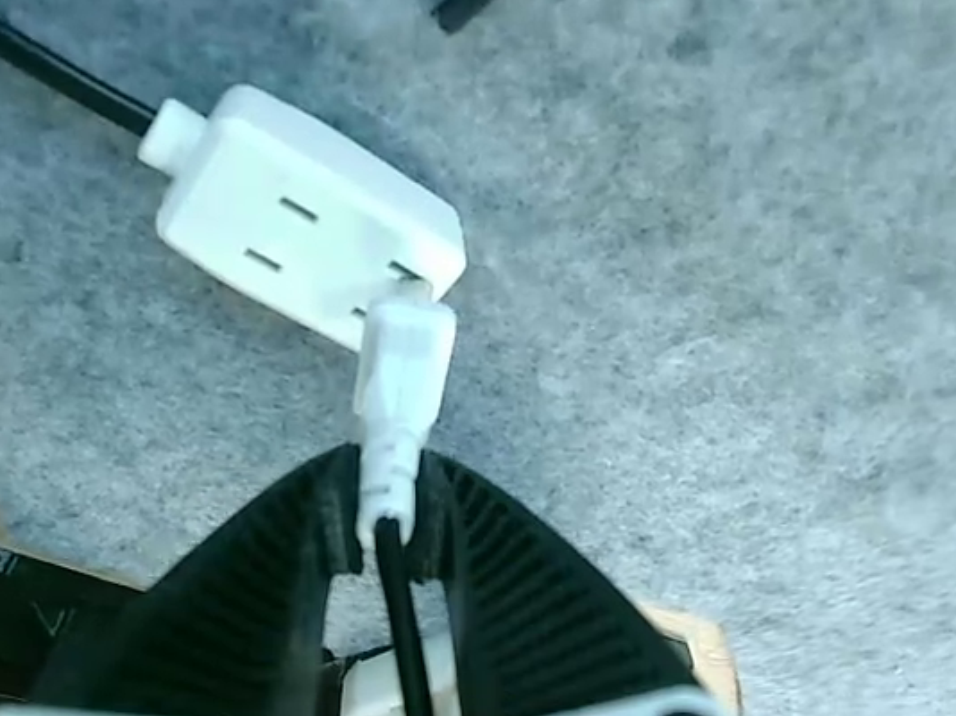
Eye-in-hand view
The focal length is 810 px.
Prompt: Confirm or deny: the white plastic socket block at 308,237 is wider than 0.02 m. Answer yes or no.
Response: Yes.

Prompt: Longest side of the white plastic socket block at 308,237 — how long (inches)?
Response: Approximately 2.0 in.

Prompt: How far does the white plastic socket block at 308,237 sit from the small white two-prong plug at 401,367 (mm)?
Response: Approximately 34 mm.

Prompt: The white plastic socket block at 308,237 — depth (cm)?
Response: Approximately 14.8 cm.

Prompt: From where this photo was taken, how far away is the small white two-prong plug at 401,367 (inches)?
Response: Approximately 5.1 in.

